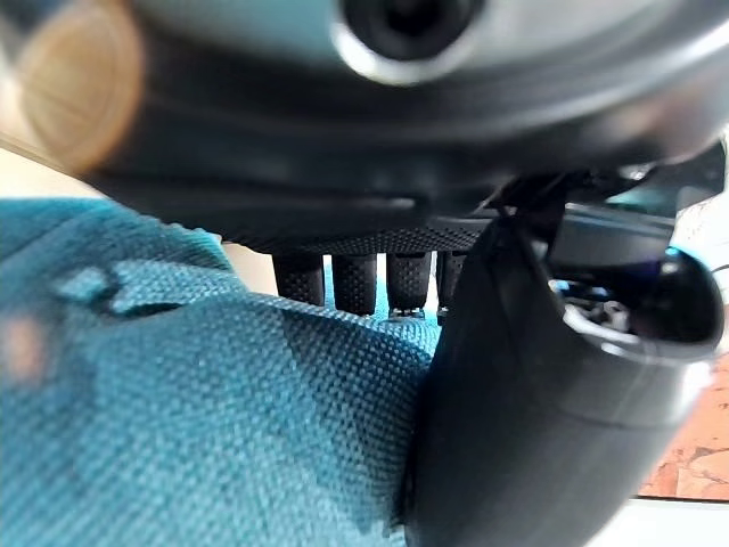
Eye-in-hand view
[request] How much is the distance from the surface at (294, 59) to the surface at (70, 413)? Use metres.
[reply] Roughly 0.064 metres.
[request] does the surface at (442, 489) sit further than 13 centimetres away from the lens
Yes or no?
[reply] No.
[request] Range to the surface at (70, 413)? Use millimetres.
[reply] Roughly 56 millimetres.
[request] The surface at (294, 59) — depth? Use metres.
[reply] Roughly 0.042 metres.
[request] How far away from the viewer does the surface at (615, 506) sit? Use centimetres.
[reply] Roughly 6.5 centimetres.
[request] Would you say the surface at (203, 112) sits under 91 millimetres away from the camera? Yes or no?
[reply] Yes.
